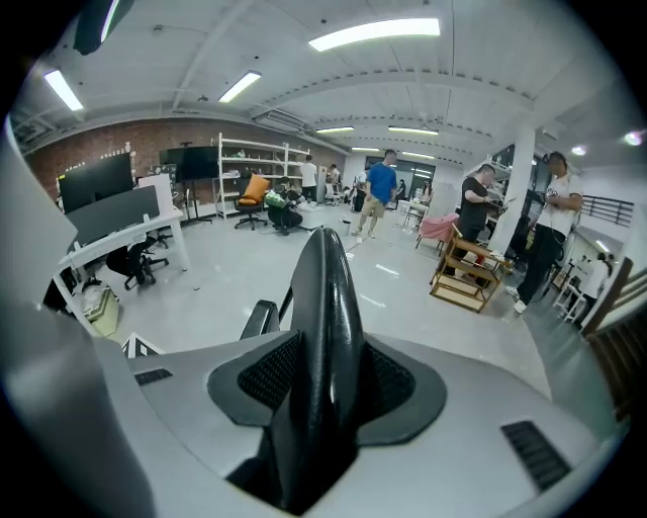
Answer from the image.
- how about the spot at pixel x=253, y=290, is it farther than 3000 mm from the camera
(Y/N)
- N
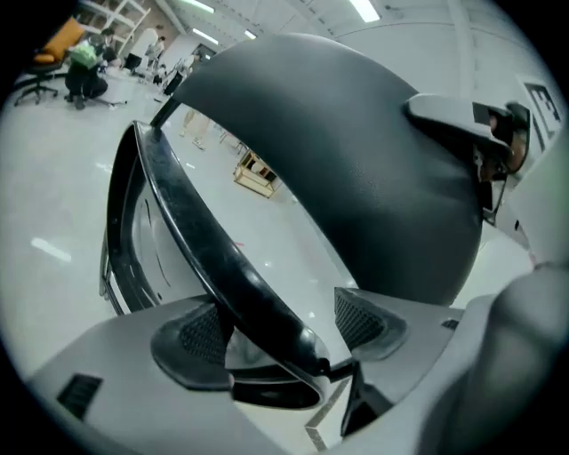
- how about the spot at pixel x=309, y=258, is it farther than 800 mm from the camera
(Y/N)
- Y
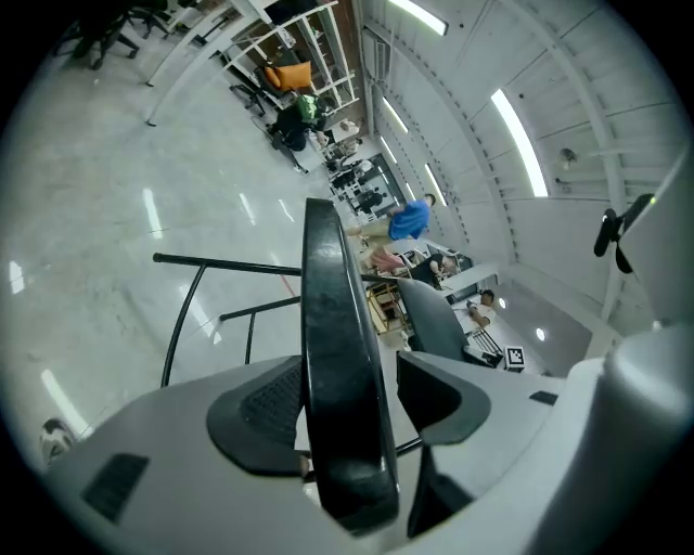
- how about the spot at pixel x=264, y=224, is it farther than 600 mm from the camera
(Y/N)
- Y
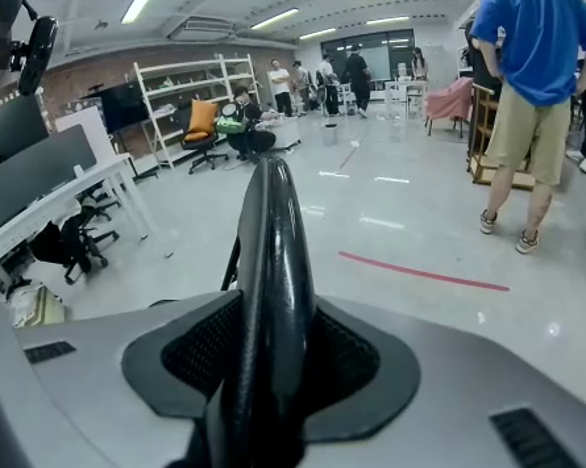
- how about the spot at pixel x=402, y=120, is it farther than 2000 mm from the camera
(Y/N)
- Y
